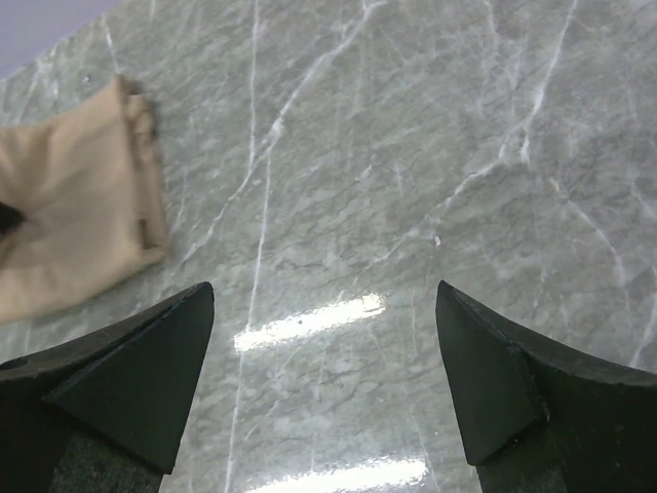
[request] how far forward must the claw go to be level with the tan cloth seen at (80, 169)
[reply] 259mm in the pointing direction.
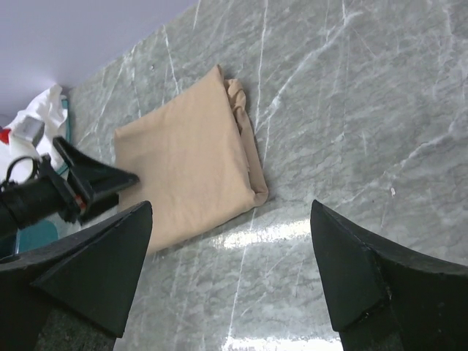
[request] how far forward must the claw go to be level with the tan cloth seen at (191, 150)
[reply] 215mm in the pointing direction.
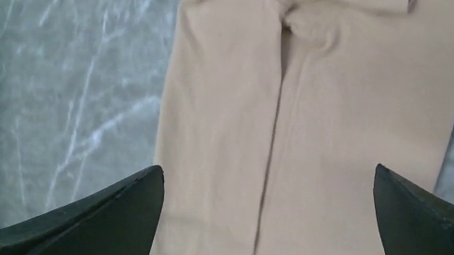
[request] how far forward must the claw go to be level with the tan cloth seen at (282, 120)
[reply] 111mm in the pointing direction.
